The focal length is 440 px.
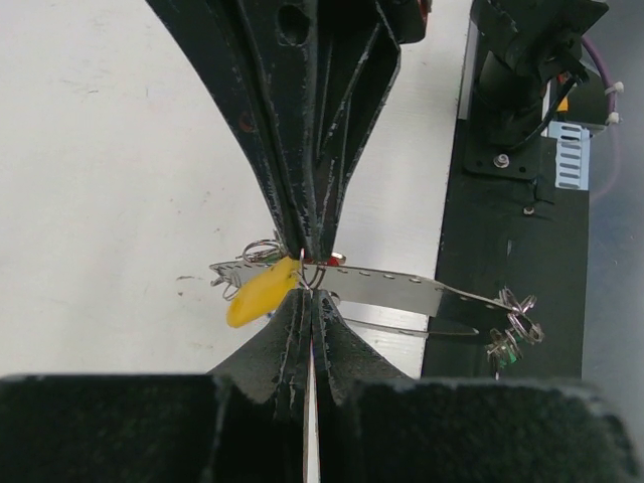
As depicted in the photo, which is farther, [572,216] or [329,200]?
[572,216]

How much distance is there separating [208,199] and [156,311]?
11.5cm

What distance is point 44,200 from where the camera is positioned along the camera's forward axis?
43.9 centimetres

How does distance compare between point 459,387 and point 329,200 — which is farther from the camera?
point 329,200

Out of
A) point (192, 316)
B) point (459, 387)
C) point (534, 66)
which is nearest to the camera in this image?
point (459, 387)

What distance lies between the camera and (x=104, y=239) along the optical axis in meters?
0.419

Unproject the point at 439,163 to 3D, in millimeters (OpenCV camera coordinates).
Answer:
(110, -74, 415)

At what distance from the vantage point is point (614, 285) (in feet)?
1.208

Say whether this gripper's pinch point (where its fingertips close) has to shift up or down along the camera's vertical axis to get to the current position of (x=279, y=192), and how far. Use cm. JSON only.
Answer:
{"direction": "up", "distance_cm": 3.4}

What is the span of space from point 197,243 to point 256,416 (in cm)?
38.2

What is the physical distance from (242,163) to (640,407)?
397 mm

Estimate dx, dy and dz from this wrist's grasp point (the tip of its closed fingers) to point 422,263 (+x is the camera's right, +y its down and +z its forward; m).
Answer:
(0.091, -0.001, 0.238)

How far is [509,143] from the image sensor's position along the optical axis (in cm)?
40.8

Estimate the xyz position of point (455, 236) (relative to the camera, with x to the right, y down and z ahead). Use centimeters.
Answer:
(11.9, -0.4, 39.2)

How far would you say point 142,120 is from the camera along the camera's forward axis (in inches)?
18.03

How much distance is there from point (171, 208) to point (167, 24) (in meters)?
0.336

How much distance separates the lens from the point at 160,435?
0.031 metres

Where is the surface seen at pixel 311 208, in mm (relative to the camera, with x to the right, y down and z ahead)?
(-3, -10, 131)

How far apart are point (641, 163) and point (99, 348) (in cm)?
52.1

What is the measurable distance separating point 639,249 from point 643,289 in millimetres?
36

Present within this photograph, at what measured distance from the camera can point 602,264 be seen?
375 millimetres

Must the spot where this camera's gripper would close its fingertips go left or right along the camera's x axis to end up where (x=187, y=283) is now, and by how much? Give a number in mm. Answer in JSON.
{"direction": "left", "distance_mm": 120}

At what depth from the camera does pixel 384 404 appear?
3.3cm

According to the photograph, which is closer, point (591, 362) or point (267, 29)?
point (267, 29)

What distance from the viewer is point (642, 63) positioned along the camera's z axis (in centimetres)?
43.3

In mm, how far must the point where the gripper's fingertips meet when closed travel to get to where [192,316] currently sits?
269

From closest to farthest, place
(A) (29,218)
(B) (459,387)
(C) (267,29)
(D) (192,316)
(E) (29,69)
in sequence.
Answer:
(B) (459,387)
(C) (267,29)
(D) (192,316)
(A) (29,218)
(E) (29,69)
